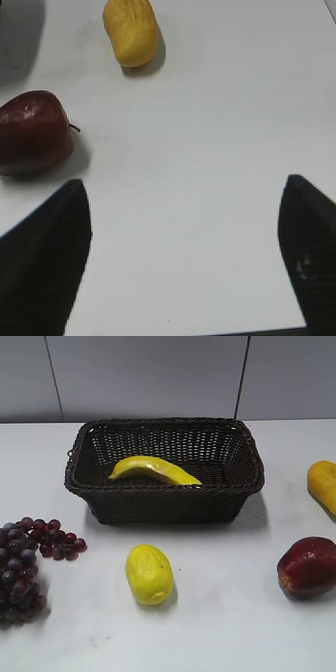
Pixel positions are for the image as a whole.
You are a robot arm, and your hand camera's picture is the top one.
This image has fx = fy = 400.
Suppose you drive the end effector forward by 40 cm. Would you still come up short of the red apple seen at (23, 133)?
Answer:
No
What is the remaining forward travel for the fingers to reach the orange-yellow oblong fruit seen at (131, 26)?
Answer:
352 mm
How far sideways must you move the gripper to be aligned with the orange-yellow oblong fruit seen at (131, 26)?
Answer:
56 mm left
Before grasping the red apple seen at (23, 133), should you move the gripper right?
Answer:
No
